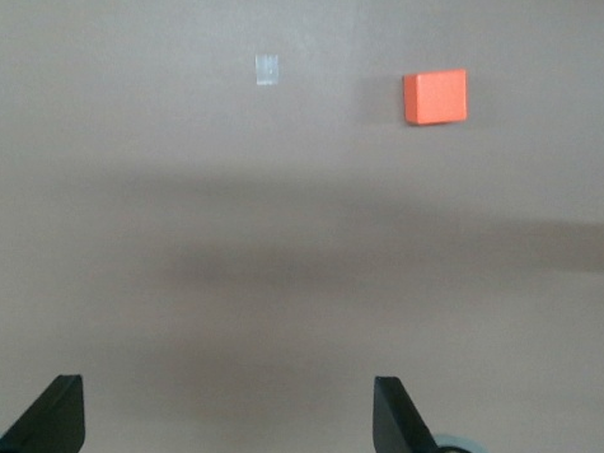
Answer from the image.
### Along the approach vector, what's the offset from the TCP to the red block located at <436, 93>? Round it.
34 centimeters

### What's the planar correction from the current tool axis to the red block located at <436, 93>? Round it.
right: 19 centimeters, up: 14 centimeters

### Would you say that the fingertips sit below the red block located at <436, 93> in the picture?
yes

